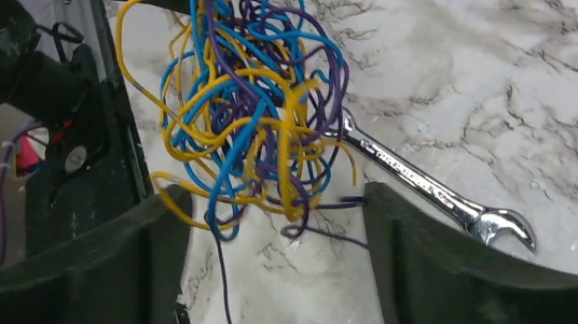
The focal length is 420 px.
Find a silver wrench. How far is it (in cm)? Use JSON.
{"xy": [481, 221], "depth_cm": 21.5}
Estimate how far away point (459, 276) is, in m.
0.068
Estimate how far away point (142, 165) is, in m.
0.373
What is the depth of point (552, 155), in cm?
21.6
